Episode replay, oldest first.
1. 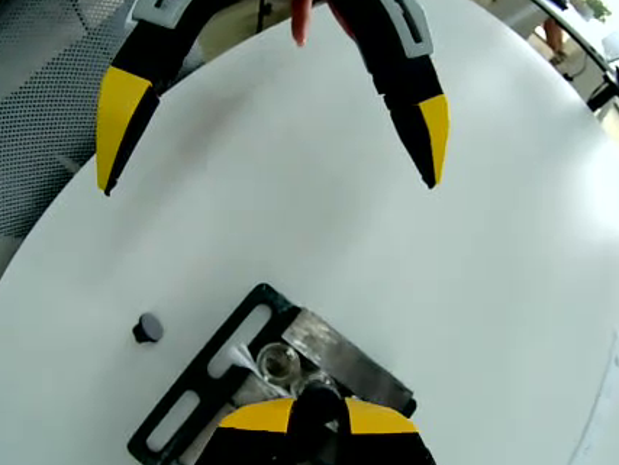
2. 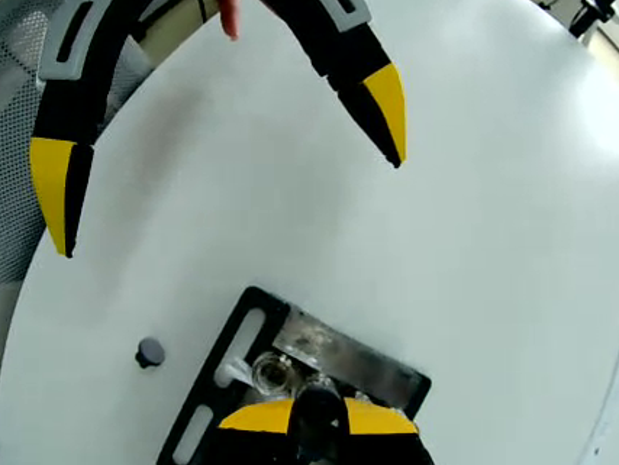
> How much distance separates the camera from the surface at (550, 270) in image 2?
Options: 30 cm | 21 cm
21 cm
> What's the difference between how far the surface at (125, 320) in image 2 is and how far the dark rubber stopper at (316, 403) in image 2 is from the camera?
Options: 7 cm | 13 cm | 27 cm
7 cm
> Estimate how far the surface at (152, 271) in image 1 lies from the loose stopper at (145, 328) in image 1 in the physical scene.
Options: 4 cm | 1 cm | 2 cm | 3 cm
4 cm
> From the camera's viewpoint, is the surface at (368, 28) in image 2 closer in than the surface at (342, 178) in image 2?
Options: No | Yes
Yes
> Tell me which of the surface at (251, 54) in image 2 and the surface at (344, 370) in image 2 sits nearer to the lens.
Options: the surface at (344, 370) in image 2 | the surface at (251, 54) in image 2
the surface at (344, 370) in image 2
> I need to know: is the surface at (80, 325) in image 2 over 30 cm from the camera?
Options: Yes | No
No
